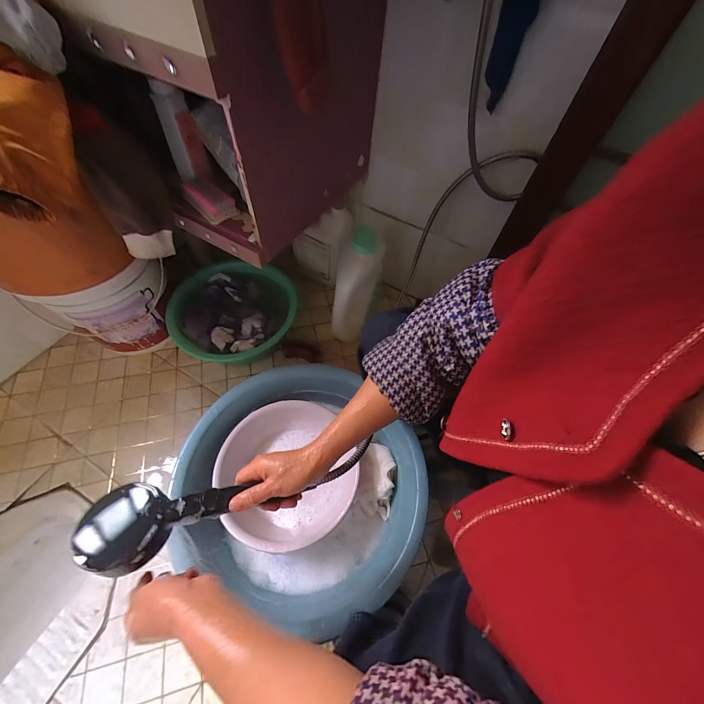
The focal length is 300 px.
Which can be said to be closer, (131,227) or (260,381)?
(131,227)

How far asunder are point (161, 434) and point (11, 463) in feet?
1.173

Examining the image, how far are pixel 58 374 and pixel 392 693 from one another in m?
1.142

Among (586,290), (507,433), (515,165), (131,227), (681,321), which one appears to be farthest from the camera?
(515,165)

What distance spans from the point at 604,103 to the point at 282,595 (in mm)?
1004

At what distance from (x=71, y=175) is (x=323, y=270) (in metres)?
0.710

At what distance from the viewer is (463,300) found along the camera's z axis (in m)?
0.312

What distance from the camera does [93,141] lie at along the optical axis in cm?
44.5

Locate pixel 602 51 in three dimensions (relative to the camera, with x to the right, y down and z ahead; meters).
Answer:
(0.371, -0.443, 0.443)

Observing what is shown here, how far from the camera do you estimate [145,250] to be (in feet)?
1.883

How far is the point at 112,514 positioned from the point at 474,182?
3.014ft

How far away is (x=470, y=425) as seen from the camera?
0.965 ft

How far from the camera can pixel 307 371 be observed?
71.1cm

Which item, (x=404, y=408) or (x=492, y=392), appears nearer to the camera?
(x=492, y=392)

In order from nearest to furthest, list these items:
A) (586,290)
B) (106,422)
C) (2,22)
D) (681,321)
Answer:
(681,321)
(586,290)
(2,22)
(106,422)

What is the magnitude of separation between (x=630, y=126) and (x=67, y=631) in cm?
139.6

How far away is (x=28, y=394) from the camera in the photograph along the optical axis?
2.804ft

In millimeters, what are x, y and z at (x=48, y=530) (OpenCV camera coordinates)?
(-736, 433, 728)

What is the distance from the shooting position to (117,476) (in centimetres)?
76.1

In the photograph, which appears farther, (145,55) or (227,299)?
(227,299)

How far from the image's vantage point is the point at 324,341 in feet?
3.230

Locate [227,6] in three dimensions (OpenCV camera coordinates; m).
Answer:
(-0.144, -0.401, 0.348)

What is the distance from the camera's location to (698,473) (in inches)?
5.68
